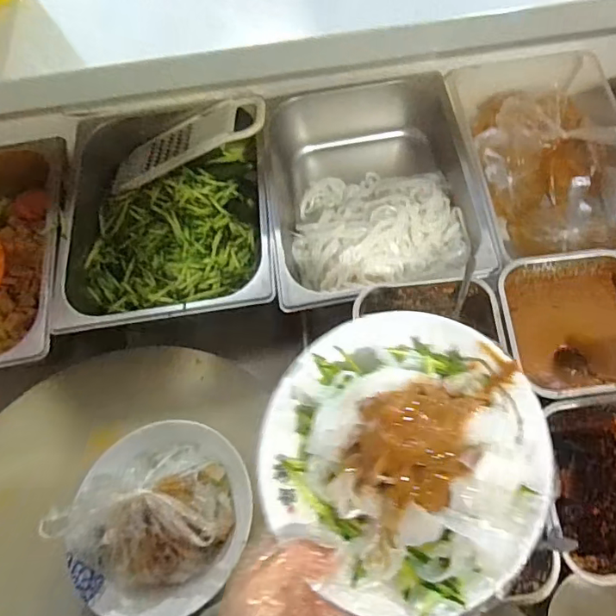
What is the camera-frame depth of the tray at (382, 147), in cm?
70.4
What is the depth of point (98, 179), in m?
0.639
